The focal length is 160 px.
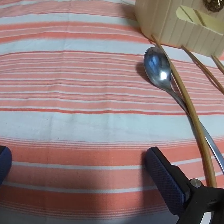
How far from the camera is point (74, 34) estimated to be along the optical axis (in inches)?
7.37

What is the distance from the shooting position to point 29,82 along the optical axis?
0.446ft

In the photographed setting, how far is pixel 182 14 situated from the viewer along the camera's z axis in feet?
0.566

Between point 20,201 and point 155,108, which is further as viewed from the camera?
point 155,108

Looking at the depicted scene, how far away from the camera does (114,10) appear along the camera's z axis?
0.251 m

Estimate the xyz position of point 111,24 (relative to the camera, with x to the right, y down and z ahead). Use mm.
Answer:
(4, -130, 216)

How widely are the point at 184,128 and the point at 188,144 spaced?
0.016 meters

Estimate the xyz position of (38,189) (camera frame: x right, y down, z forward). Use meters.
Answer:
(-0.046, 0.053, 0.089)

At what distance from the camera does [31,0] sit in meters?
0.256

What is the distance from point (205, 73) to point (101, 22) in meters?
0.168

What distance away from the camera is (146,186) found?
0.105 metres

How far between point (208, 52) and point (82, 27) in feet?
0.656

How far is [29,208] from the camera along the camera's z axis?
0.081m

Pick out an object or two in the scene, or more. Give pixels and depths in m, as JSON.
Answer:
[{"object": "bare orange-and-white striped cloth", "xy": [31, 76], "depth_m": 0.139}, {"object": "shiny steel spoon", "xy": [159, 68], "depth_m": 0.150}]

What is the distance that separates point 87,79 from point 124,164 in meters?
0.084

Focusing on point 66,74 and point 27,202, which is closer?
point 27,202

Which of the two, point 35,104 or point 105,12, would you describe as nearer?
point 35,104

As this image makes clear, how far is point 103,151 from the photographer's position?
114mm
